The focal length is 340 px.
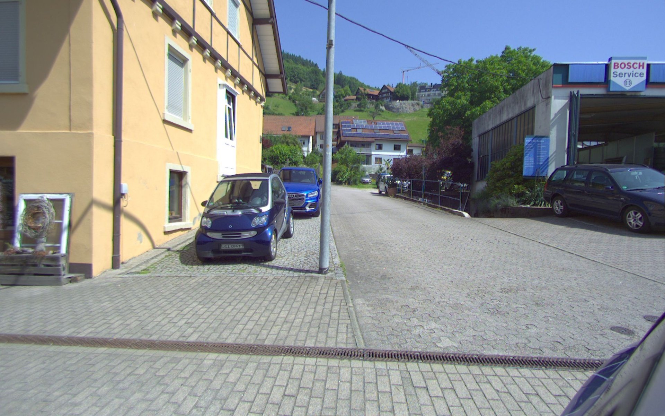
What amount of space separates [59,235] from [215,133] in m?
5.36

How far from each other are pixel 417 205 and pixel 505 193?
134 inches

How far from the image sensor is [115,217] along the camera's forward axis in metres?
6.11

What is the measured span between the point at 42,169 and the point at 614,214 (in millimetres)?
12228

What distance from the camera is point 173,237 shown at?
8109 millimetres

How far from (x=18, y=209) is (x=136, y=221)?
176 centimetres

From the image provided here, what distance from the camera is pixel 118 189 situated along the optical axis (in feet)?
20.1

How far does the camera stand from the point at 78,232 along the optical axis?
5725mm

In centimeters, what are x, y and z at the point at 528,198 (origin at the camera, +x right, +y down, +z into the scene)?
(771, -19, 1322)

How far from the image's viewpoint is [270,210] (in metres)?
6.49

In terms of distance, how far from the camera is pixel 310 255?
21.8 ft

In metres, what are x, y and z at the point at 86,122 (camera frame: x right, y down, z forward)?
(-4.02, -1.30, 5.72)

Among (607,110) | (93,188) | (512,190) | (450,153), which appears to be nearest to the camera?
(93,188)

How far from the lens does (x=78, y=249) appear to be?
5.70 meters

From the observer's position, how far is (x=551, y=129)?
13.2m

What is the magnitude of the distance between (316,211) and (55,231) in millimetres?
6741

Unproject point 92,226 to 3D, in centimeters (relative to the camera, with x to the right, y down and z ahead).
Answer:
(-389, 35, 569)

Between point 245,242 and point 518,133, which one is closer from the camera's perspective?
point 245,242

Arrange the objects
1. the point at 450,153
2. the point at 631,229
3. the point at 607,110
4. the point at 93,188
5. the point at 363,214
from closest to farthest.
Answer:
the point at 93,188, the point at 631,229, the point at 363,214, the point at 607,110, the point at 450,153

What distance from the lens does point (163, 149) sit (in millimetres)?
7610

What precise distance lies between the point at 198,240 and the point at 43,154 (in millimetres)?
2849

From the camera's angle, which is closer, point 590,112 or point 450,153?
point 590,112

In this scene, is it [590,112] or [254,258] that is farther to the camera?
[590,112]
